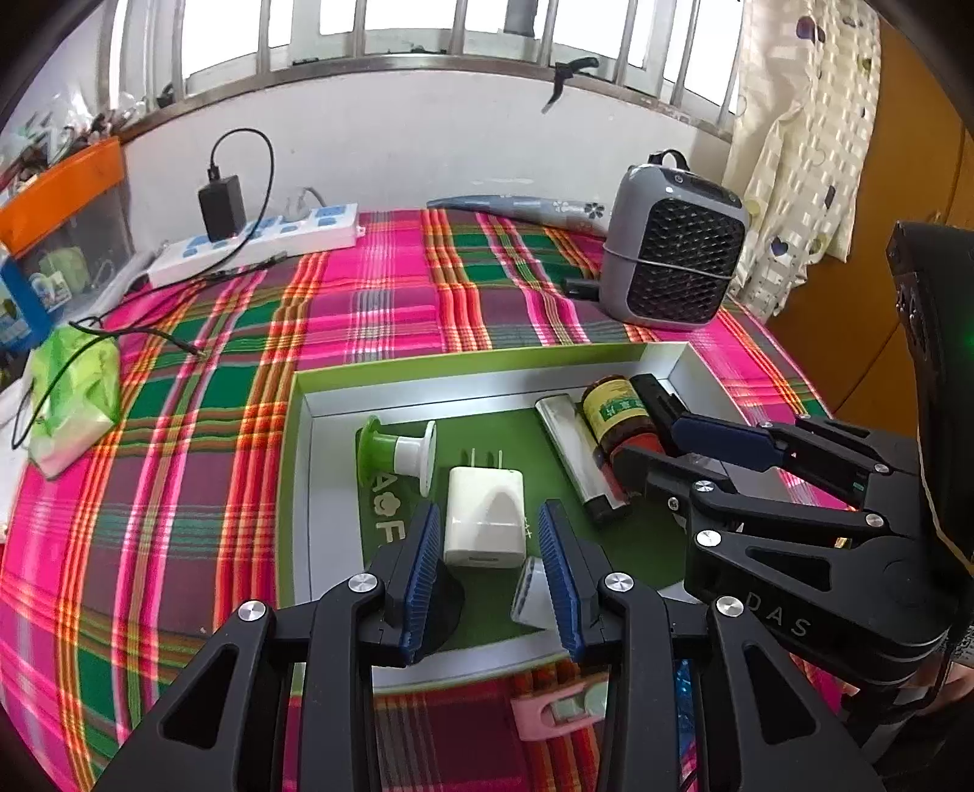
To grasp the white charger near column 485, row 499, the gripper must open about 3.1 centimetres.
Looking through the camera, the plaid cloth is about 16.0 centimetres away.
Along the camera's viewing axis, the white charger near column 485, row 499 is 15.1 centimetres out.
